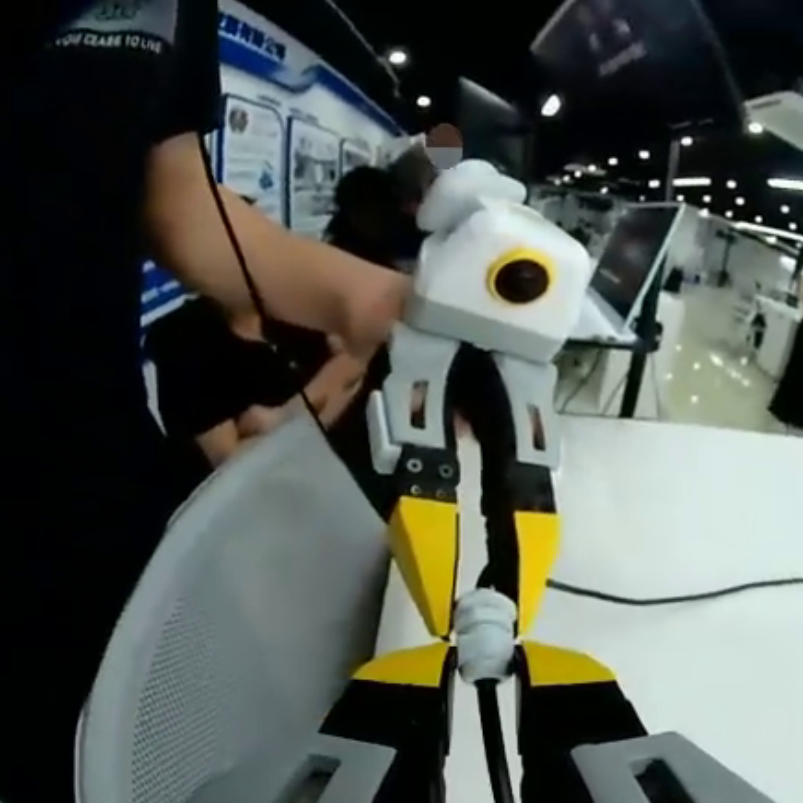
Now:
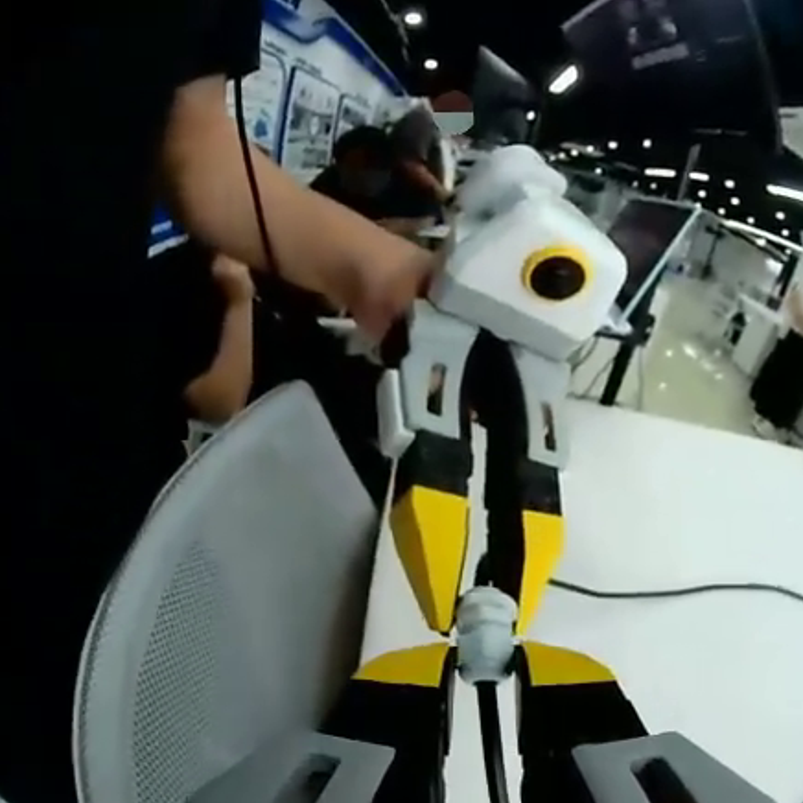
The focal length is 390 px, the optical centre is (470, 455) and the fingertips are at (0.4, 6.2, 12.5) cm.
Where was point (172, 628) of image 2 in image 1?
[178, 647]
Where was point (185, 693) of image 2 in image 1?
[191, 708]
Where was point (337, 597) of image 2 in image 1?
[353, 616]
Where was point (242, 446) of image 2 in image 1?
[246, 476]
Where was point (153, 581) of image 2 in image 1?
[160, 604]
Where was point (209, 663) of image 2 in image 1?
[217, 680]
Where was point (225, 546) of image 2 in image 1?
[234, 570]
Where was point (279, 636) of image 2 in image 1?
[290, 651]
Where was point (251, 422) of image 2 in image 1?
[255, 453]
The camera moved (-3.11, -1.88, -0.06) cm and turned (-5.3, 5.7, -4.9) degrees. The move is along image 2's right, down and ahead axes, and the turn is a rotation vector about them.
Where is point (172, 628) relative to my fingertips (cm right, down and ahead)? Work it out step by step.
In image 1: (178, 647)
Lens distortion: too large to triangulate
Depth by eye ≈ 16.7 cm
Right of the camera ≈ -18.2 cm
Down from the camera ≈ 10.5 cm
From the fingertips = (right, down, depth) - fingertips = (-18.2, 10.5, 16.7) - (0.4, 6.2, 12.5) = (-18.6, 4.3, 4.2) cm
Between the fingers? no
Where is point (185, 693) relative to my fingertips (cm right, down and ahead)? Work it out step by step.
In image 1: (191, 708)
Lens distortion: too large to triangulate
Depth by eye ≈ 15.6 cm
Right of the camera ≈ -17.5 cm
Down from the camera ≈ 14.6 cm
From the fingertips = (right, down, depth) - fingertips = (-17.5, 14.6, 15.6) - (0.4, 6.2, 12.5) = (-17.9, 8.4, 3.1) cm
Between the fingers? no
